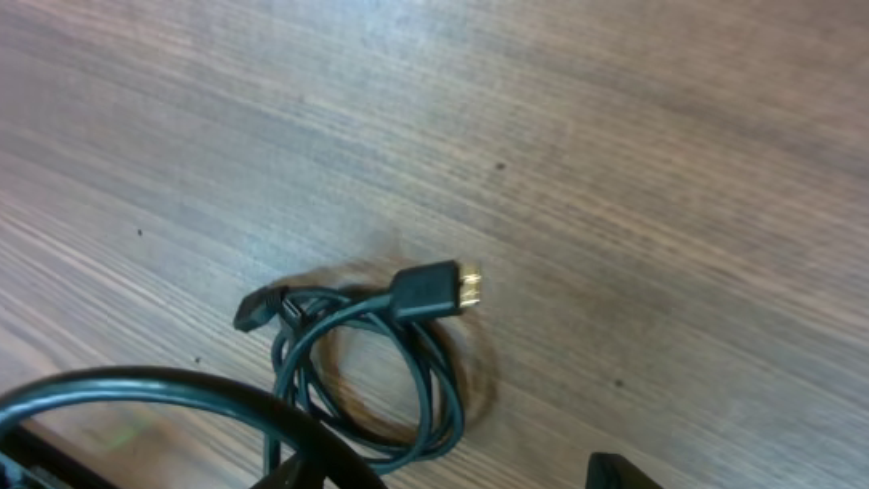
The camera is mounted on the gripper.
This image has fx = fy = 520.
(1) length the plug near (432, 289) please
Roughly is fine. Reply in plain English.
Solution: About 4 centimeters, I think.
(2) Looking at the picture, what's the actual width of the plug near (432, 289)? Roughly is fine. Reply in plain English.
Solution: Something like 2 centimeters.
